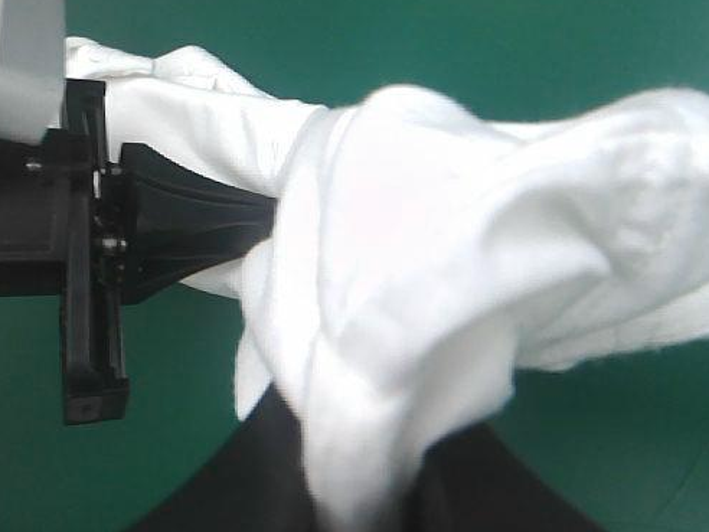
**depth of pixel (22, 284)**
I'd say 26.0 centimeters.

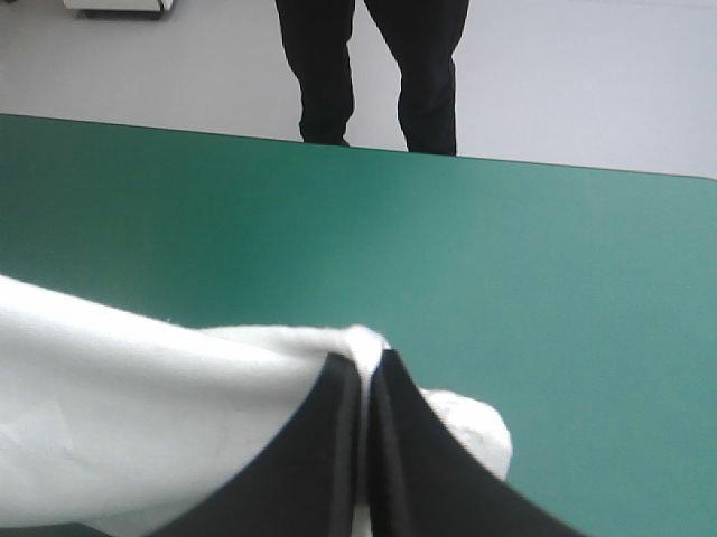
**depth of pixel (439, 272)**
I'd say 57.5 centimeters.

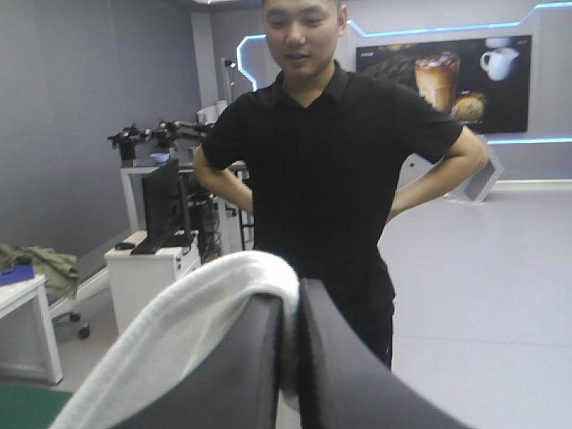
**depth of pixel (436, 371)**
I'd say 212.8 centimeters.

